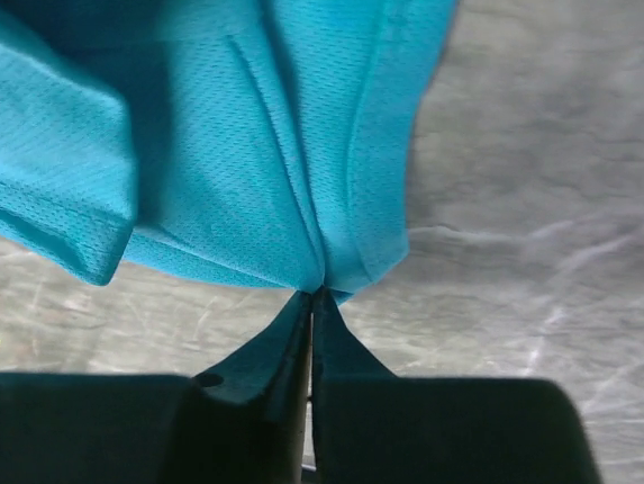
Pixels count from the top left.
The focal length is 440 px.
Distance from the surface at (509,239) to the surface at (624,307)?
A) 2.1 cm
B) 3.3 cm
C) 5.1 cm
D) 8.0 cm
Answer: C)
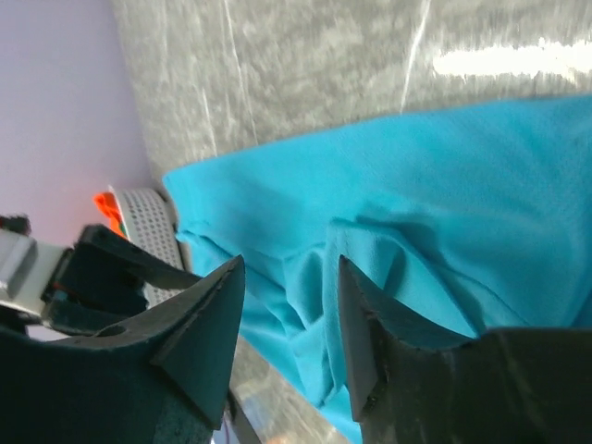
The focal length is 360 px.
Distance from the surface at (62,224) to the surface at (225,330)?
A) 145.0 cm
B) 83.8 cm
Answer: B)
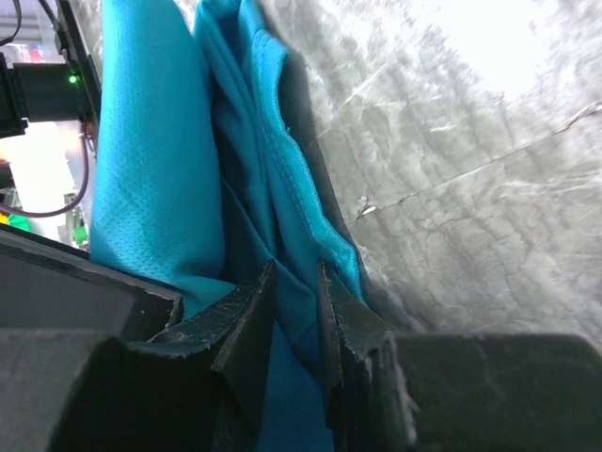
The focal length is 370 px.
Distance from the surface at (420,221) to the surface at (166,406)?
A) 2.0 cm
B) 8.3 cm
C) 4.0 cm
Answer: B)
